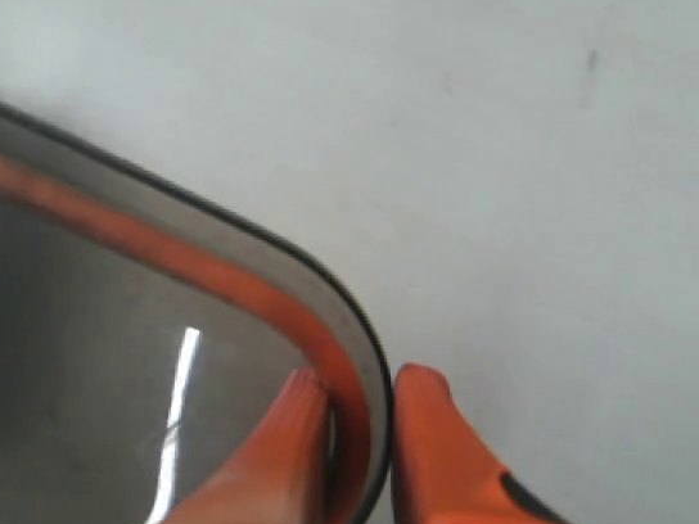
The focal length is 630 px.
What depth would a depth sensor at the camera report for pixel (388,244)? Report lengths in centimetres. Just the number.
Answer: 26.4
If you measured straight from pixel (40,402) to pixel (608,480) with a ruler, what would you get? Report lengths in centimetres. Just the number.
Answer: 20.7
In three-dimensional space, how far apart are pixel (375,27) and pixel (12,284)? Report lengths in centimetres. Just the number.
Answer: 17.3
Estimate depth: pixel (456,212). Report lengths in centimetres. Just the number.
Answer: 26.0
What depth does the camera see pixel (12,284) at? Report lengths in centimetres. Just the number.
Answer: 22.0
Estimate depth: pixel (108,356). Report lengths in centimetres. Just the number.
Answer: 21.5
